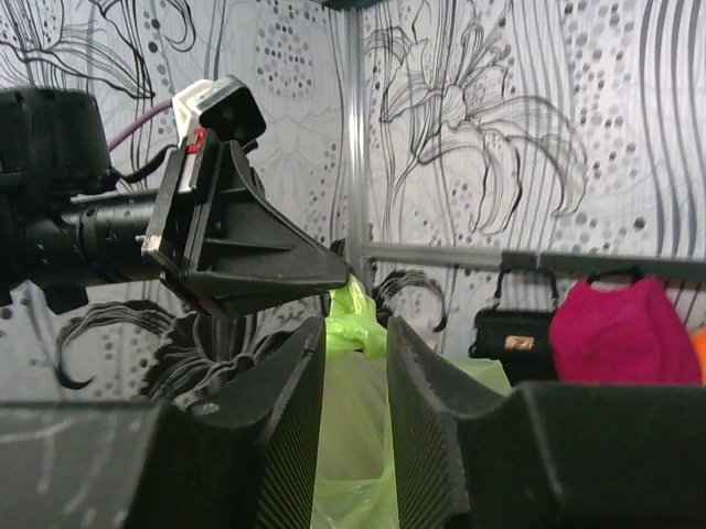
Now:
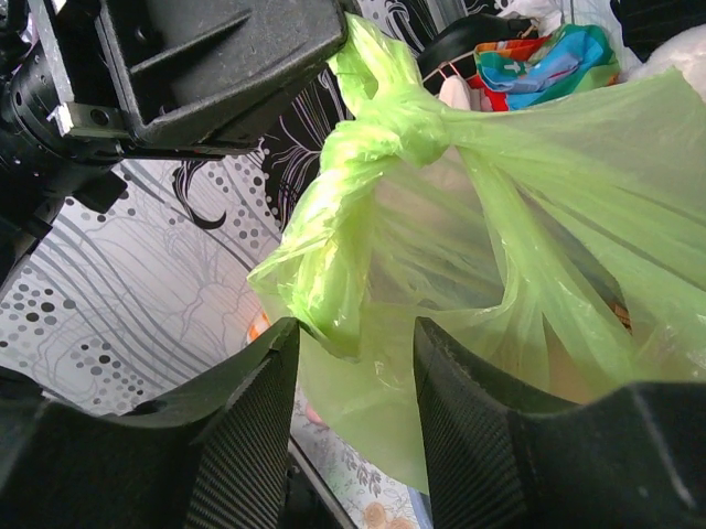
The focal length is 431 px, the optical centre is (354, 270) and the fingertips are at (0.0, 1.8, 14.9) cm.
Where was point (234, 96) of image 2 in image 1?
[266, 283]
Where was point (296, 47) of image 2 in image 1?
[315, 276]
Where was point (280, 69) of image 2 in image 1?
[302, 282]
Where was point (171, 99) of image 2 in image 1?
[213, 265]
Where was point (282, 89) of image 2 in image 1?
[292, 293]
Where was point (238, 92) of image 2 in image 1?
[270, 282]
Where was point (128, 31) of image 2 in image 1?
[212, 220]
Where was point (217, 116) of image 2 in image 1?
[244, 288]
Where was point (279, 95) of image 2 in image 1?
[286, 295]
